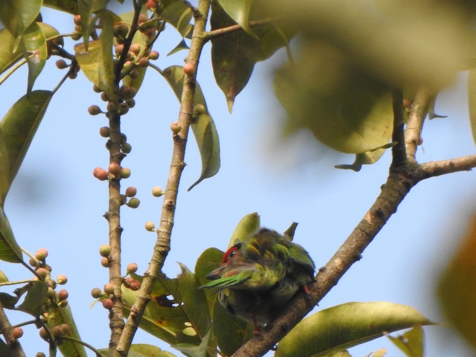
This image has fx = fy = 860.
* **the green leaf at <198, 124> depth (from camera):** 0.762 m.
